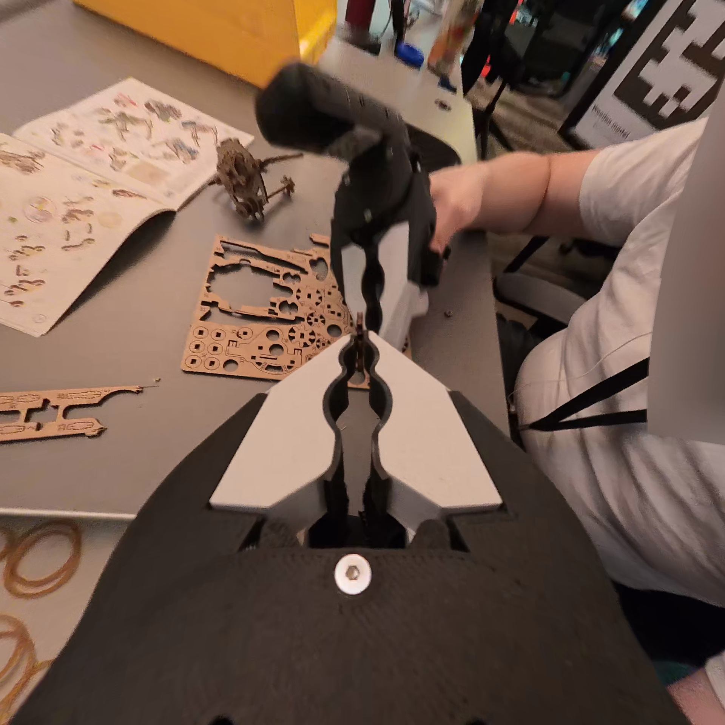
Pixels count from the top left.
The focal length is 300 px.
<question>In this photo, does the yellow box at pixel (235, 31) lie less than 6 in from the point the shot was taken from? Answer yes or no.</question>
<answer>no</answer>
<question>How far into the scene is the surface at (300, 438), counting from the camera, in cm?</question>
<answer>~8.0 cm</answer>
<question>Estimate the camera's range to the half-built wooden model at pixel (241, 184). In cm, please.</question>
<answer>~27.4 cm</answer>
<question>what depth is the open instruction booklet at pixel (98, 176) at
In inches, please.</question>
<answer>~10.1 in</answer>
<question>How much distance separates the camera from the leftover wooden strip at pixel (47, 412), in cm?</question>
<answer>~17.9 cm</answer>
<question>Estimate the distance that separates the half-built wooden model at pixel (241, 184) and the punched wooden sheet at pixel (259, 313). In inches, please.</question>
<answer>~5.0 in</answer>
